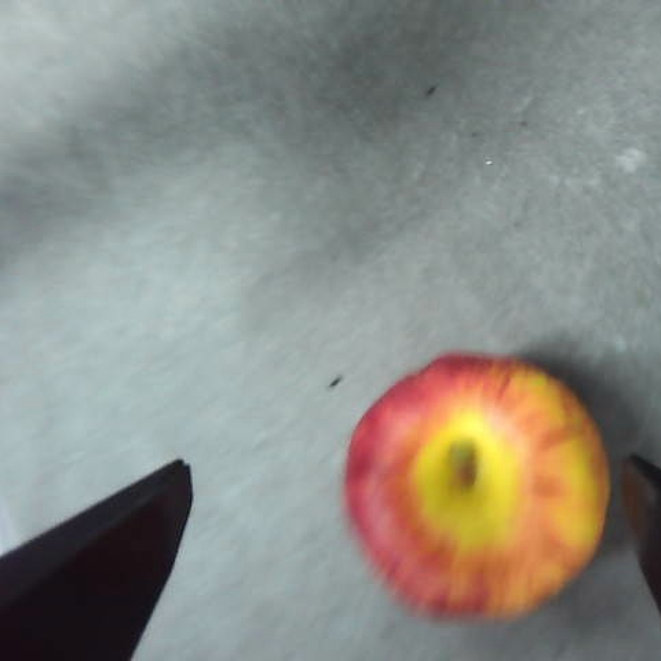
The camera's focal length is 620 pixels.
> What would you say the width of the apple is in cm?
6.9
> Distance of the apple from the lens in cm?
15.7
